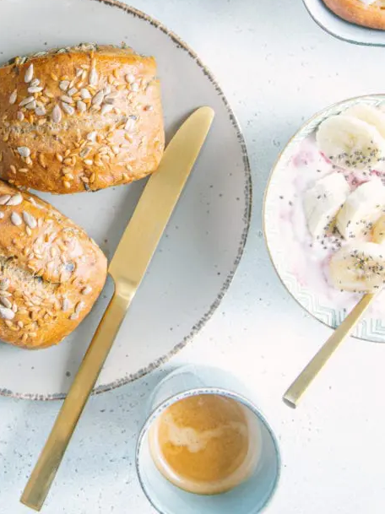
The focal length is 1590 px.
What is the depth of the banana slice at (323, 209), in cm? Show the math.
Opposite edges: (343, 174), (308, 230)
True size ≈ 3.4 cm
Apparent size = sqrt((343 - 308)^2 + (230 - 174)^2) = 66 px
Distance = focal length * true size / apparent size = 1590 * 3.4 / 66 = 81.9 cm
